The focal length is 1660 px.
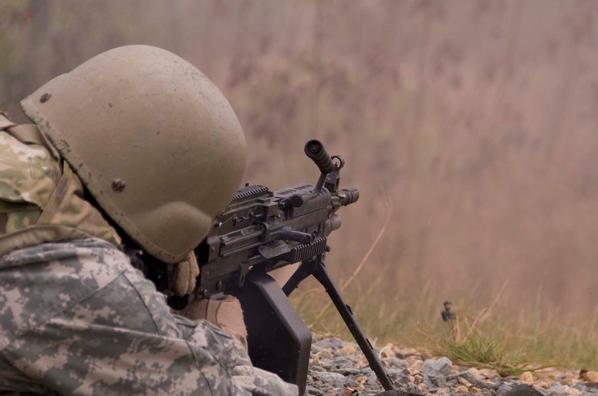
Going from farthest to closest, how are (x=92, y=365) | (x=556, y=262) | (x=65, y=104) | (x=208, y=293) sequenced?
(x=556, y=262)
(x=208, y=293)
(x=65, y=104)
(x=92, y=365)

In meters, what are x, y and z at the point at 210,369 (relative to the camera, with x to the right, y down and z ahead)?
(-0.20, 0.38, 3.71)

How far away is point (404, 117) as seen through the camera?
1233cm

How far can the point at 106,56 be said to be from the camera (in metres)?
4.21

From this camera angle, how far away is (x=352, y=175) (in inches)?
481

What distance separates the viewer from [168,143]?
13.2 feet

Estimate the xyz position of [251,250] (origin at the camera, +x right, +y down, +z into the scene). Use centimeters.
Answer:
(-16, 17, 553)

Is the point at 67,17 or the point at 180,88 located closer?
the point at 180,88

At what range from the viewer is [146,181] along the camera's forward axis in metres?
4.01

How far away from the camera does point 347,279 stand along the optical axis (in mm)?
10728

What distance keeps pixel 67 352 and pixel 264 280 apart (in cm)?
229

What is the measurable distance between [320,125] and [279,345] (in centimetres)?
675

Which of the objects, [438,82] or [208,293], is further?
[438,82]

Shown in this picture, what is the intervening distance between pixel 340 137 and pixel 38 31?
7.75ft

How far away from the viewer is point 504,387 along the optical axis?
7.39 metres

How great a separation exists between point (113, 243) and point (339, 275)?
7026 mm

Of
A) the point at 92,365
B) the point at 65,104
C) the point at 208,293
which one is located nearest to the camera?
the point at 92,365

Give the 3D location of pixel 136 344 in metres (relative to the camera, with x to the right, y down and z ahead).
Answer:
(-0.34, 0.31, 3.48)

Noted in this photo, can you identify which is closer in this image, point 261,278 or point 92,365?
point 92,365

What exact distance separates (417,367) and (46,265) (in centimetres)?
479

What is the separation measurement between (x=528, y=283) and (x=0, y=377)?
854 centimetres

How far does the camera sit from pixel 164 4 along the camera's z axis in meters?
12.6

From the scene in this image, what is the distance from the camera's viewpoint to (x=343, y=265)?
36.3 ft
